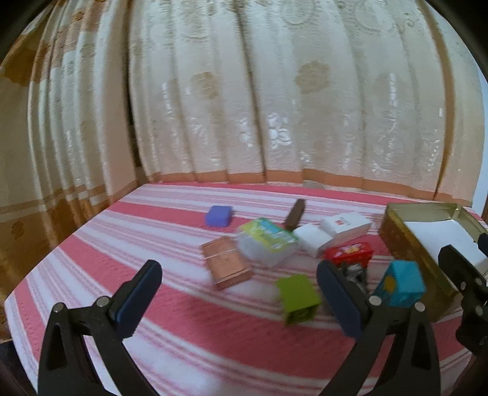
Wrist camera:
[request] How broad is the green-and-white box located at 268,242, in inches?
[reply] 3.0in
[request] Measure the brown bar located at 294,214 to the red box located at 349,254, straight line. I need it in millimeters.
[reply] 114mm
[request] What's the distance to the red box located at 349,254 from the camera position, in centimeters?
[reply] 17.8cm
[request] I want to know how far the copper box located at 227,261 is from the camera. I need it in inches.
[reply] 8.2in
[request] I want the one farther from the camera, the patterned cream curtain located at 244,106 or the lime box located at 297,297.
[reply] The patterned cream curtain
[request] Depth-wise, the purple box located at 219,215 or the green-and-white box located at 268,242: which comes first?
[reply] The green-and-white box
